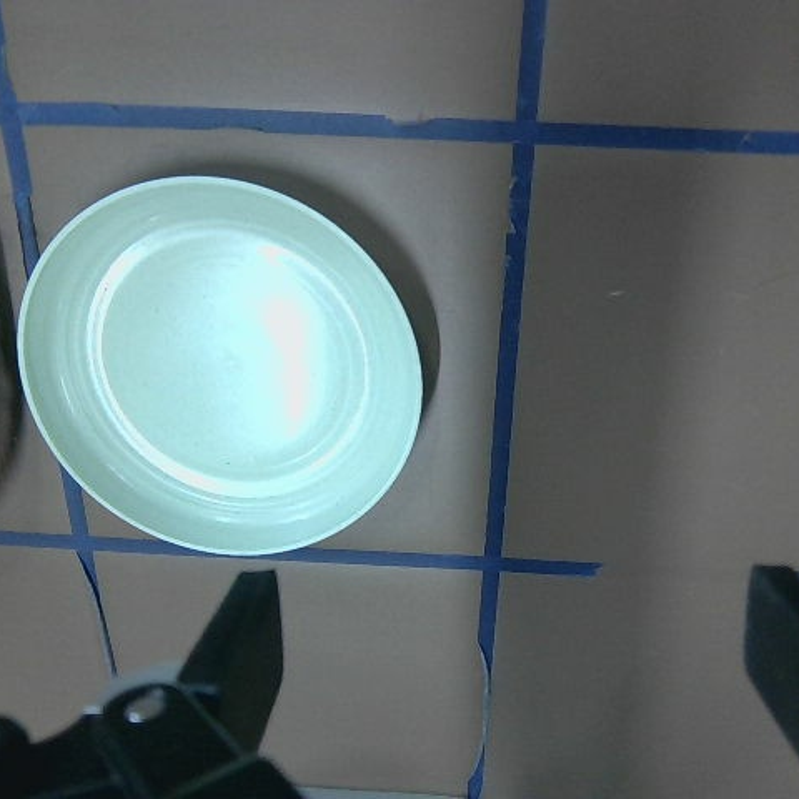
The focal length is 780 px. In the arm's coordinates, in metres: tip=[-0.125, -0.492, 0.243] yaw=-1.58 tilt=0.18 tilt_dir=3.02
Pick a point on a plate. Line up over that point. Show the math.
Plate: at (218, 362)
Spot straight below the gripper: (498, 294)
Offset right in the picture ≈ -0.141 m
Offset up in the picture ≈ -0.032 m
Picture right, in the arm's axes = (cos(yaw), sin(yaw)) = (cos(-1.58), sin(-1.58)) = (-0.009, -1.000)
Picture up, in the arm's axes = (-sin(yaw), cos(yaw)) = (1.000, -0.009)
Move = offset right × picture right + offset up × picture up = -0.141 × (-0.009, -1.000) + (-0.032) × (1.000, -0.009) = (-0.031, 0.141) m
Target = tip + move = (-0.125, -0.492) + (-0.031, 0.141) = (-0.156, -0.351) m
Length of the move = √((-0.031)² + 0.141²) = 0.144 m
Lined up to begin with (within 0.02 m)? 0.144 ≥ 0.02, so no
